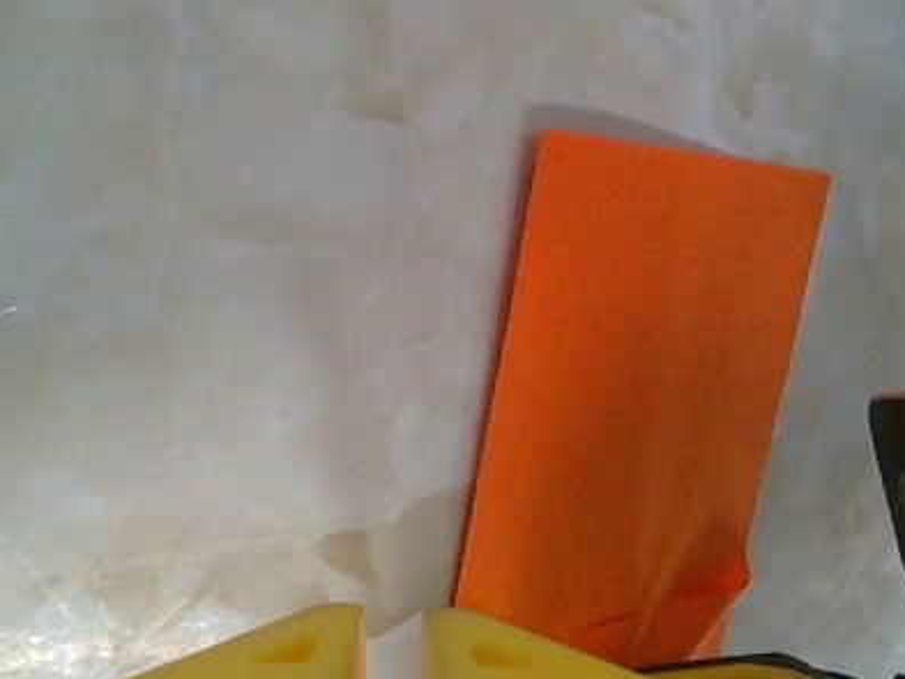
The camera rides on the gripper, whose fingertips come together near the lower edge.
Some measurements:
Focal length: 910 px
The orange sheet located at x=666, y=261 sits 10.8 cm from the gripper's fingertips.
